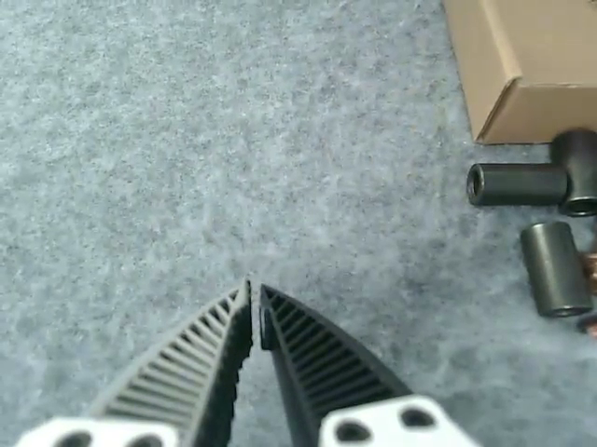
Question: What distance separates the spot at pixel (x=326, y=325) from the camera (cm)? A rough figure will do. Write numbers in words.
Answer: eleven centimetres

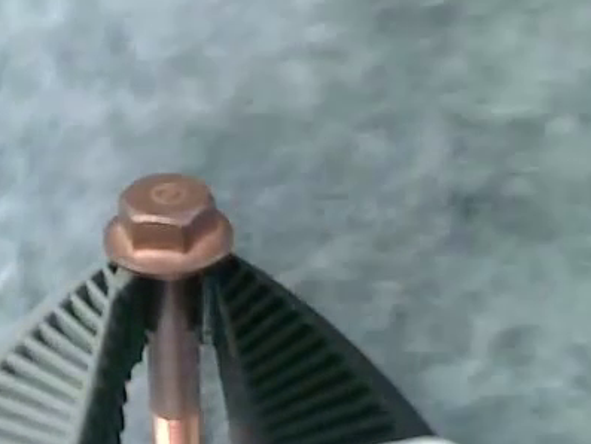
Question: What distance separates the spot at pixel (x=143, y=428) from the camera (cm)? A rough figure will do. Write numbers in words.
Answer: fifteen centimetres

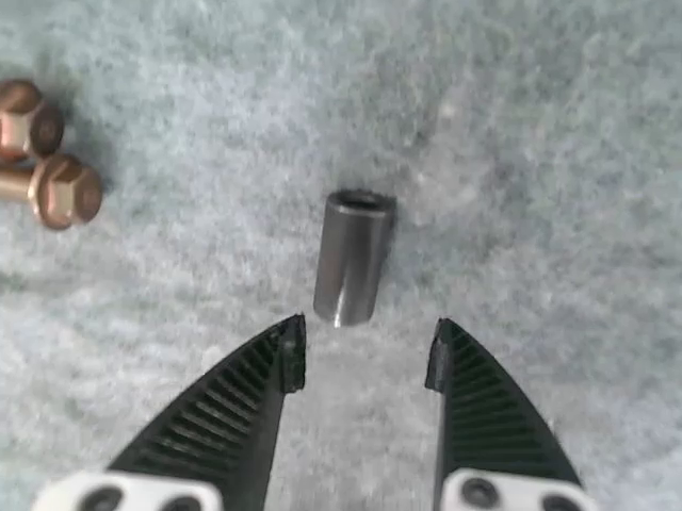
Question: What distance separates the spot at pixel (x=233, y=155) from the camera (cm)? A rough figure will do. Write numbers in words.
Answer: thirteen centimetres

